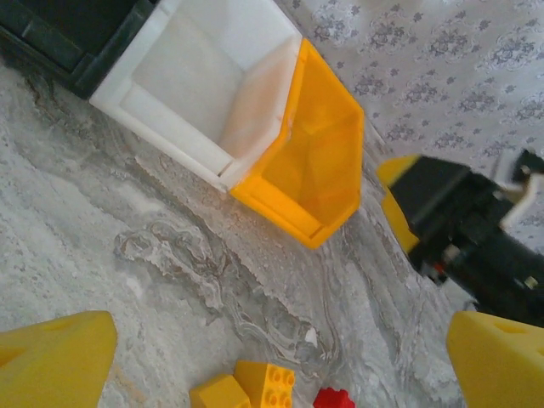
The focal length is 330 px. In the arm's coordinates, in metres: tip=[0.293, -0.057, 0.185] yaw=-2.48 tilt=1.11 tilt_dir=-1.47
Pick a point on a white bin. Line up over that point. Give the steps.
White bin: at (199, 85)
Where the gripper would land: (75, 339)
Offset right in the picture ≈ 0.058 m
Offset up in the picture ≈ 0.234 m
Picture right, in the arm's axes = (cos(yaw), sin(yaw)) = (cos(-2.48), sin(-2.48)) = (-0.789, -0.614)
Picture up, in the arm's axes = (-sin(yaw), cos(yaw)) = (0.614, -0.789)
Move = offset right × picture right + offset up × picture up = 0.058 × (-0.789, -0.614) + 0.234 × (0.614, -0.789) = (0.098, -0.220) m
New position = tip + move = (0.293, -0.057) + (0.098, -0.220) = (0.391, -0.277) m
Distance to move = √(0.098² + (-0.220)²) = 0.241 m
Lined up already (within 0.02 m)? 0.241 ≥ 0.02, so no
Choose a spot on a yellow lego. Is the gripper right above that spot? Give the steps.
Yellow lego: at (267, 382)
Where the gripper would land: (75, 339)
Offset right in the picture ≈ 0.128 m
Offset up in the picture ≈ -0.028 m
Picture right, in the arm's axes = (cos(yaw), sin(yaw)) = (cos(-2.48), sin(-2.48)) = (-0.789, -0.614)
Picture up, in the arm's axes = (-sin(yaw), cos(yaw)) = (0.614, -0.789)
Move = offset right × picture right + offset up × picture up = 0.128 × (-0.789, -0.614) + (-0.028) × (0.614, -0.789) = (-0.118, -0.056) m
New position = tip + move = (0.293, -0.057) + (-0.118, -0.056) = (0.175, -0.113) m
Distance to move = √((-0.118)² + (-0.056)²) = 0.131 m
Lined up (within 0.02 m)? 0.131 ≥ 0.02, so no
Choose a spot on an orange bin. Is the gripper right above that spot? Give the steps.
Orange bin: at (303, 184)
Where the gripper would land: (75, 339)
Offset right in the picture ≈ 0.208 m
Offset up in the picture ≈ 0.178 m
Picture right, in the arm's axes = (cos(yaw), sin(yaw)) = (cos(-2.48), sin(-2.48)) = (-0.789, -0.614)
Picture up, in the arm's axes = (-sin(yaw), cos(yaw)) = (0.614, -0.789)
Move = offset right × picture right + offset up × picture up = 0.208 × (-0.789, -0.614) + 0.178 × (0.614, -0.789) = (-0.055, -0.268) m
New position = tip + move = (0.293, -0.057) + (-0.055, -0.268) = (0.238, -0.325) m
Distance to move = √((-0.055)² + (-0.268)²) = 0.274 m
Lined up (within 0.02 m)? 0.274 ≥ 0.02, so no
